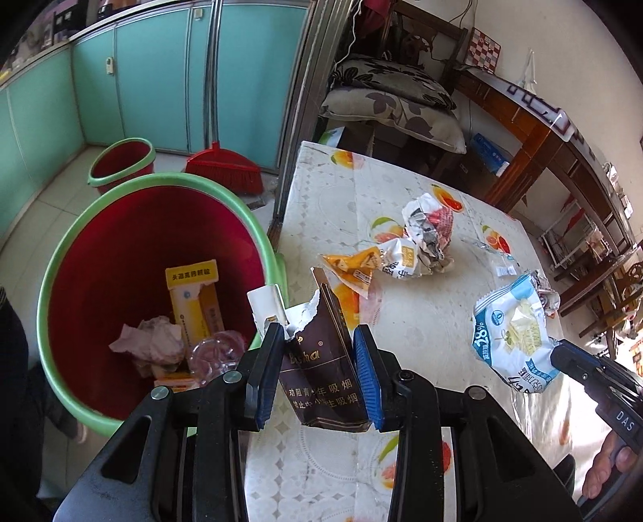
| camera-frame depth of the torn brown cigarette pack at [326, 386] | 10.6cm |
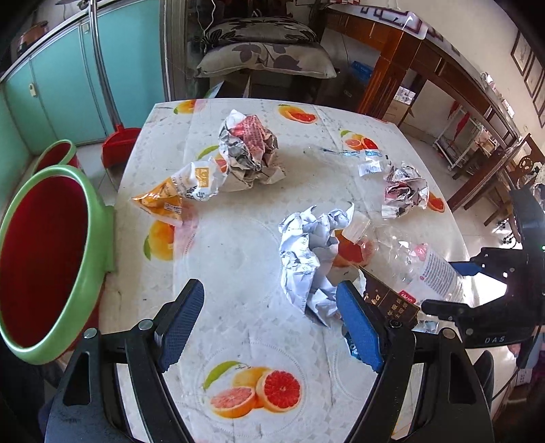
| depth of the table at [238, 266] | 18.5cm |
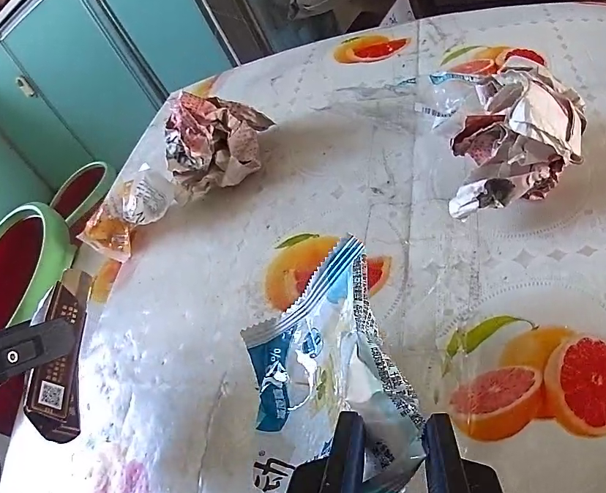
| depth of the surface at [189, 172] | 31.2cm |
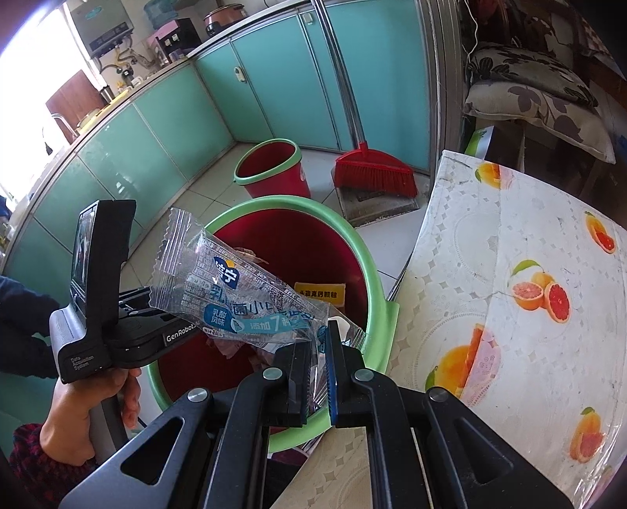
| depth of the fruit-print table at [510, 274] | 16.8cm |
